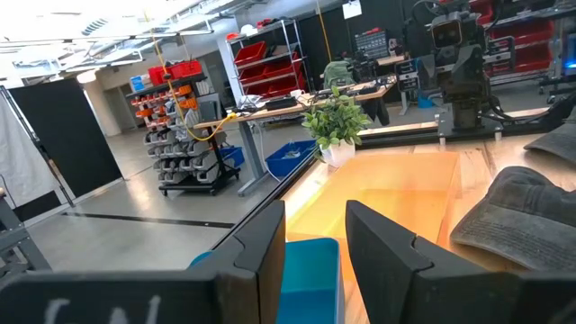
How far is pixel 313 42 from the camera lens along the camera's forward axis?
4587 mm

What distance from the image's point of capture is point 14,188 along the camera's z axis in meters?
3.411

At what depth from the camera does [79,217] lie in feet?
12.305

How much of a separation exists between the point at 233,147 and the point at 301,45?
2.252 m

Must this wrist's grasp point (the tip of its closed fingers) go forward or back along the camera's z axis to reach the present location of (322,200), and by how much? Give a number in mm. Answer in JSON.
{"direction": "forward", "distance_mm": 370}

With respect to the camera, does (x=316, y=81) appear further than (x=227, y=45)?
No

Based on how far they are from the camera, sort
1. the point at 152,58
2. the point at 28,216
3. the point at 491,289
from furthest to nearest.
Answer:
the point at 152,58 → the point at 28,216 → the point at 491,289

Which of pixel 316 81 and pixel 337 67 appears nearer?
pixel 337 67

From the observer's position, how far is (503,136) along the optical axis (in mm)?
636

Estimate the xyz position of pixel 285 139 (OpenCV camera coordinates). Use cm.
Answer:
(-6.6, -36.0, 404.7)

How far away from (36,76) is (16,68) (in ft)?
0.814

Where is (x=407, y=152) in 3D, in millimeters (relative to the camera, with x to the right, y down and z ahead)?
(280, -30, 698)

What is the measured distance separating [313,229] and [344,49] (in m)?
4.364

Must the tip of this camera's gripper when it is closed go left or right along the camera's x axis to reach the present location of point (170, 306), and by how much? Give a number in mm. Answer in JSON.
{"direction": "left", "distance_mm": 25}

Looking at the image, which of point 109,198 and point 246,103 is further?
point 109,198

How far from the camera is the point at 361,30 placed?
4131 mm

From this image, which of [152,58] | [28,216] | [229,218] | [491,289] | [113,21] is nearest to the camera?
[491,289]

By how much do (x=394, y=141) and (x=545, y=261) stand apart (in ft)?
1.608

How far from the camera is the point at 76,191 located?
147.31 inches

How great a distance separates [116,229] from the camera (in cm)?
308.3

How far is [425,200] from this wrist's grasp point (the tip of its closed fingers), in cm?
43.2

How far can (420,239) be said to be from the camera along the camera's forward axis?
7.3 centimetres

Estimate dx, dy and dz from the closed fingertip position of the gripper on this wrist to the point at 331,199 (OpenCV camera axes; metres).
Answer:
(0.061, 0.040, 0.392)

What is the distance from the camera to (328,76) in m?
3.022

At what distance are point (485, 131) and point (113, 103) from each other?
6.345m

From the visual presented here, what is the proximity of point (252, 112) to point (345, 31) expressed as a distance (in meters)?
2.518

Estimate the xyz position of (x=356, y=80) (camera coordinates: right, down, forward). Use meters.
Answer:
(0.646, -0.823, 2.831)
